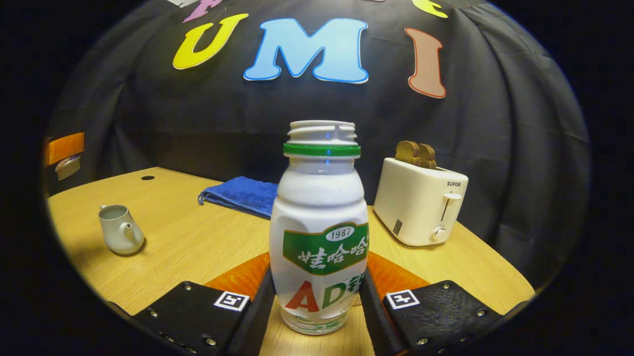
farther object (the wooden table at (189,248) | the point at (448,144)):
The point at (448,144)
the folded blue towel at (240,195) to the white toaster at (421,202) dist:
38 cm
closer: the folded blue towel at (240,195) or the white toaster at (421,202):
The white toaster
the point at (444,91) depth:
40 cm
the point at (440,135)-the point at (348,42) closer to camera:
The point at (348,42)
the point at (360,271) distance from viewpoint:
10 cm
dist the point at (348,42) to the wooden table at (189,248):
66 cm
